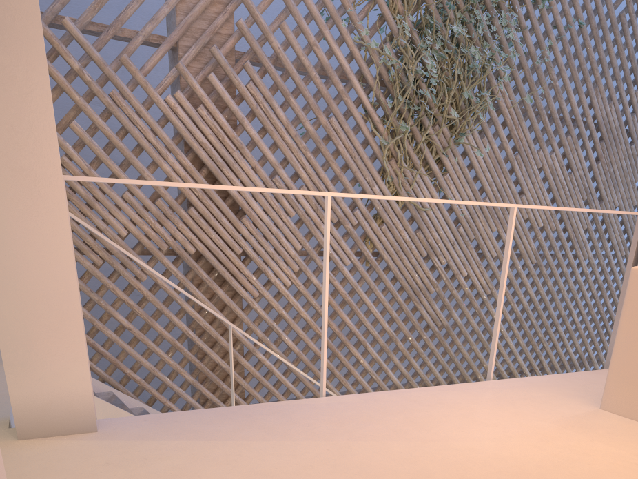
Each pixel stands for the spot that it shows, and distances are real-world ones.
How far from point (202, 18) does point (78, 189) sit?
0.88 meters

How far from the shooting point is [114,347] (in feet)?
13.1

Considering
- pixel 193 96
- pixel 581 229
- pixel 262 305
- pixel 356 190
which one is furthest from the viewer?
pixel 356 190

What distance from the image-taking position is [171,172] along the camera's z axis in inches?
104

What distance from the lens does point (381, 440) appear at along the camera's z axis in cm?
113

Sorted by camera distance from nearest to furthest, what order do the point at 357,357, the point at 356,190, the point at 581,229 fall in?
the point at 357,357, the point at 581,229, the point at 356,190

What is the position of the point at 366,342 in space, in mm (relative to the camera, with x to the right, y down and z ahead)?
(261, 534, 3189)

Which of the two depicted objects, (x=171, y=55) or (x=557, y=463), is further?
(x=171, y=55)

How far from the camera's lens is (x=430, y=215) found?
3.38 m

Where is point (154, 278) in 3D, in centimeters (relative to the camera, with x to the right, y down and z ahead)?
(-71, 16, 260)

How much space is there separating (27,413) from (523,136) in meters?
3.26

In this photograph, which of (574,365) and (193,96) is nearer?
(193,96)

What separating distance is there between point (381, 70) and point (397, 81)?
0.30 feet

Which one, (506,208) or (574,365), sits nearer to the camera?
(506,208)

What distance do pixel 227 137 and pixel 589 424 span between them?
2.06 metres

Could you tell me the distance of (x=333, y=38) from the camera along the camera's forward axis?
304cm

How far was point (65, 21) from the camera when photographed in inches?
97.1

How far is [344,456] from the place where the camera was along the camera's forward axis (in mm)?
1031

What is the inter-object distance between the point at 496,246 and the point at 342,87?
1.32 m

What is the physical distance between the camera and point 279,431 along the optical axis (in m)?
1.17

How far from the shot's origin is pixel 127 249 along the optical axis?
8.34 ft

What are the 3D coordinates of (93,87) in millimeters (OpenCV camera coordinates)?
(-835, -515, 2506)

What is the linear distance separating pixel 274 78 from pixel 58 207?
188cm
